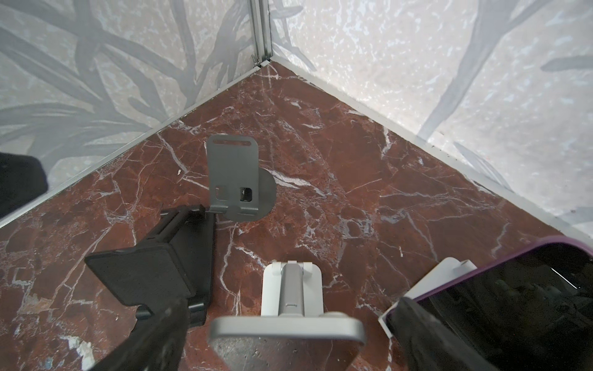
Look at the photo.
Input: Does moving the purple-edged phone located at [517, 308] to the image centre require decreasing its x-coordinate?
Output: yes
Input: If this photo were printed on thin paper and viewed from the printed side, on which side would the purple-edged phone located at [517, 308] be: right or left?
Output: right
